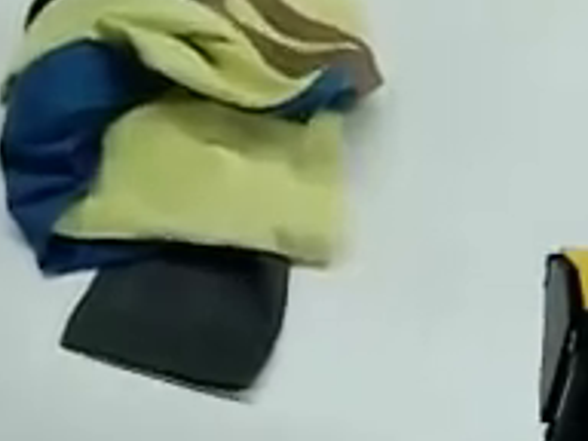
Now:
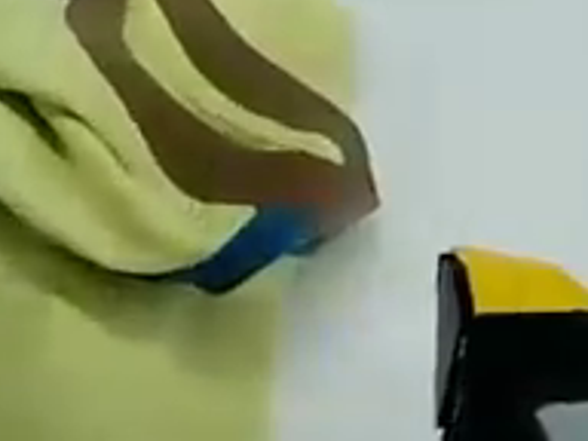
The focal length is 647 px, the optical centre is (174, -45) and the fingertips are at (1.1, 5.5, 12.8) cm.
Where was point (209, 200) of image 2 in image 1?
[296, 70]
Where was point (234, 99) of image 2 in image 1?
[296, 36]
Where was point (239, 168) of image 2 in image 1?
[307, 57]
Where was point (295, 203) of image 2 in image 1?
[337, 69]
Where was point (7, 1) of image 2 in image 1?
out of view
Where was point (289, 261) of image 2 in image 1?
[335, 119]
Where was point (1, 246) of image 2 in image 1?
[180, 124]
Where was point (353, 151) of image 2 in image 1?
[364, 50]
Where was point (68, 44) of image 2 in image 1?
[207, 11]
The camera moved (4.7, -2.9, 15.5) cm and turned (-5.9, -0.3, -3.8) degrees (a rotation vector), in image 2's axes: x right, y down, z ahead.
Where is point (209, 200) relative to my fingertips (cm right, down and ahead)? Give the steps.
Match in image 1: (296, 70)
Lens distortion: noticeable, but triangulation still works here
With the camera's turn undone = (296, 70) rotated by (5.9, 0.3, 3.8) degrees = (292, 10)
Parallax in y = 10 − 200 = -190 px
Pixels from centre = 10 − (-45) = 55 px
Depth = (focal length × move down − pixels from centre × move ahead) ÷ parallax = (647 × (-2.9) − 55 × 15.5) ÷ (-190) = (-1876.3 − 852.5) ÷ (-190) = -2728.8 ÷ (-190) = 14.4 cm
Right of the camera ≈ 0.8 cm
Down from the camera ≈ 5.7 cm
From the fingertips = (right, down, depth) − fingertips = (0.8, 5.7, 14.4) − (1.1, 5.5, 12.8) = (-0.3, 0.2, 1.6) cm
Between the fingers? no
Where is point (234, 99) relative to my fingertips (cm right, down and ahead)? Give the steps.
Match in image 1: (296, 36)
Lens distortion: small
With the camera's turn undone = (296, 36) rotated by (5.9, 0.3, 3.8) degrees = (295, -23)
Parallax in y = -23 − 99 = -122 px
Pixels from centre = -23 − (-45) = 22 px
Depth = (focal length × move down − pixels from centre × move ahead) ÷ parallax = (647 × (-2.9) − 22 × 15.5) ÷ (-122) = (-1876.3 − 341) ÷ (-122) = -2217.3 ÷ (-122) = 18.2 cm
Right of the camera = (x − centre x) × depth ÷ focal length = (234 − 174) × 18.2 ÷ 647 = 1.7 cm
Down from the camera = (y − centre y) × depth ÷ focal length = (99 − (-45)) × 18.2 ÷ 647 = 4.1 cm
From the fingertips = (right, down, depth) − fingertips = (1.7, 4.1, 18.2) − (1.1, 5.5, 12.8) = (0.6, -1.4, 5.4) cm
Between the fingers? no
